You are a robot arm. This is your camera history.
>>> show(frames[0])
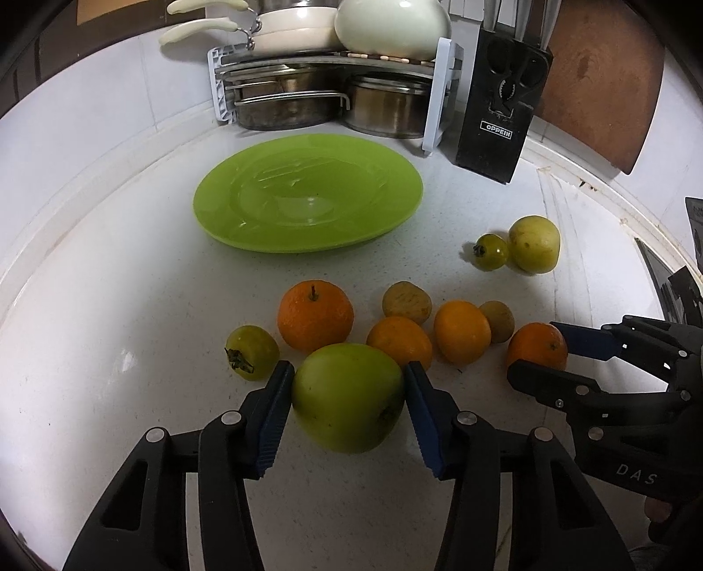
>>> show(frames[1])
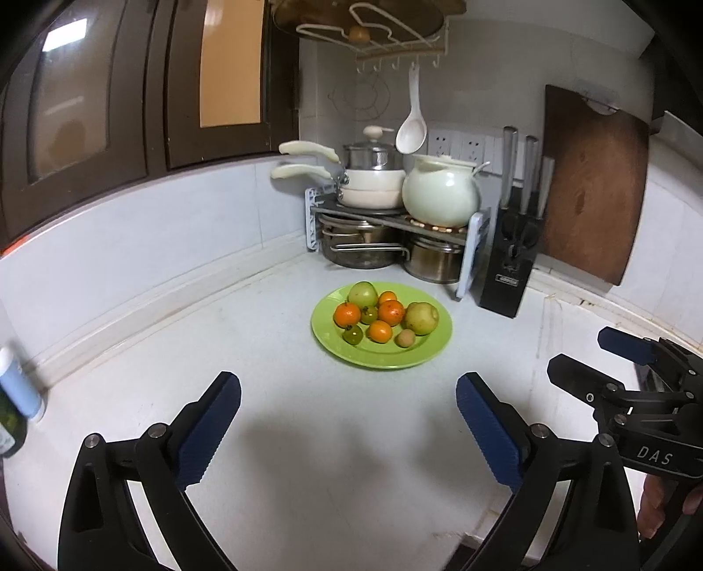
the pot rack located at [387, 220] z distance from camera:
51.9cm
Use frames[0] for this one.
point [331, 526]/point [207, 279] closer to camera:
point [331, 526]
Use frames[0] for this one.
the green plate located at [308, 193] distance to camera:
24.1cm
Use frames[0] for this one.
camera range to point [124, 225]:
22.8cm
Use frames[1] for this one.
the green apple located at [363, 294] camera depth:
43.9cm
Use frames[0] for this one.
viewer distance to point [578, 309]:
18.0cm
